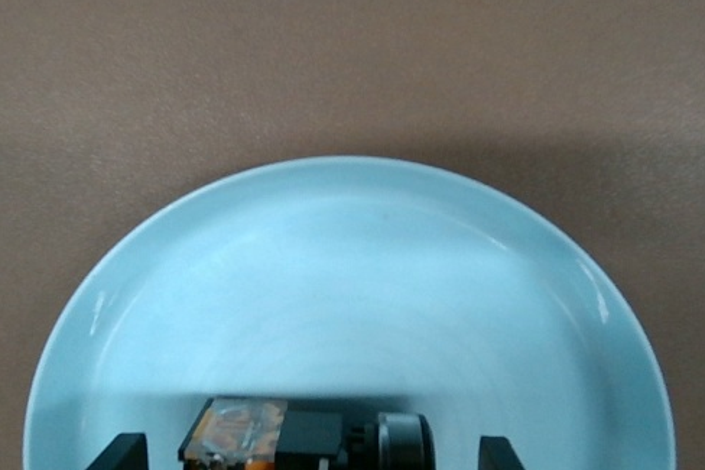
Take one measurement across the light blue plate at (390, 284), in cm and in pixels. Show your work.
Real size ~ 17.3 cm
Opposite edges: (36, 376), (660, 376)
Size in pixels = 660 - 36 = 624 px
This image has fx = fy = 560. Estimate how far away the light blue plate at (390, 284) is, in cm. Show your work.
Depth = focal length * real size / size in pixels = 560 * 17.3 / 624 = 15.5 cm
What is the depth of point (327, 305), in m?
0.163
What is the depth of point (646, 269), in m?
0.168
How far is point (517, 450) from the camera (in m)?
0.170
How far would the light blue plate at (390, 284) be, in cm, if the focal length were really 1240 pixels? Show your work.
Depth = focal length * real size / size in pixels = 1240 * 17.3 / 624 = 34.4 cm
